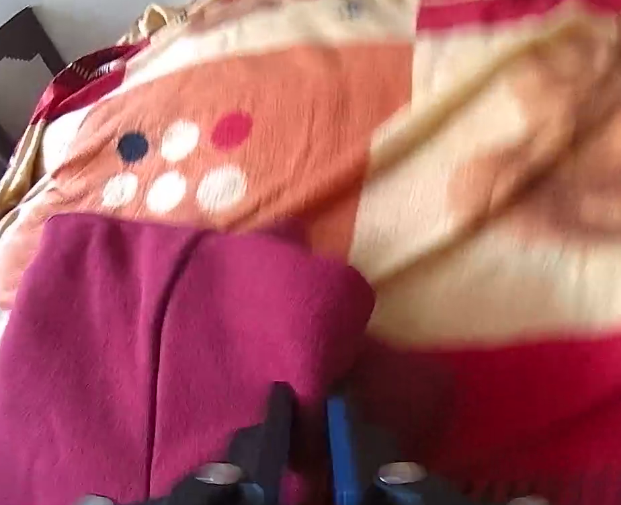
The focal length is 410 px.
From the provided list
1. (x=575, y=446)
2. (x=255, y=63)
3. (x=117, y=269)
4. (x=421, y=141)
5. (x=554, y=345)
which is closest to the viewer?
(x=575, y=446)

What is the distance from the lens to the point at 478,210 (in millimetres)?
177

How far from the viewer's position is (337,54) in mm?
259

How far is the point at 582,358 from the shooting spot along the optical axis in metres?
0.134

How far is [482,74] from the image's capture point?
0.641ft

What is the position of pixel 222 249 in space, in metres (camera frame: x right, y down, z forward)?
(-0.035, -0.002, 0.163)

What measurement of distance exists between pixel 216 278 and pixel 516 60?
194 millimetres

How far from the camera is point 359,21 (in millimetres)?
292

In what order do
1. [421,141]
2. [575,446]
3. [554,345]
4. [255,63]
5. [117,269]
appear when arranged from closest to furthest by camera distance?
[575,446], [554,345], [117,269], [421,141], [255,63]

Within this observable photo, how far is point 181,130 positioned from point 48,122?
25.9 cm

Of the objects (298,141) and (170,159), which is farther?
(170,159)

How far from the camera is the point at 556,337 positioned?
14.4 centimetres

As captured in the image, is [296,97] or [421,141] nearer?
[421,141]

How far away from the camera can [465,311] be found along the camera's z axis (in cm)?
16.6

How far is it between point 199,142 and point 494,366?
0.232 m

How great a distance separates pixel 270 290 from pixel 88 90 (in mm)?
429

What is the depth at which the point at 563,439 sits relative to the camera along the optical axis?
12.1 centimetres

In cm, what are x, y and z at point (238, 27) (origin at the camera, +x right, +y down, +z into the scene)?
(-6.4, -20.4, 33.0)

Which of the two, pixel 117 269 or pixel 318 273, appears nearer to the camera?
pixel 318 273

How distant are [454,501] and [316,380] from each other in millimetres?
60

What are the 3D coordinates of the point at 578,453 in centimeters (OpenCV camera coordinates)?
(10.0, 7.2, 11.6)

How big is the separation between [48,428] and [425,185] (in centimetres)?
20.4

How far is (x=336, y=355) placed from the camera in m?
0.124
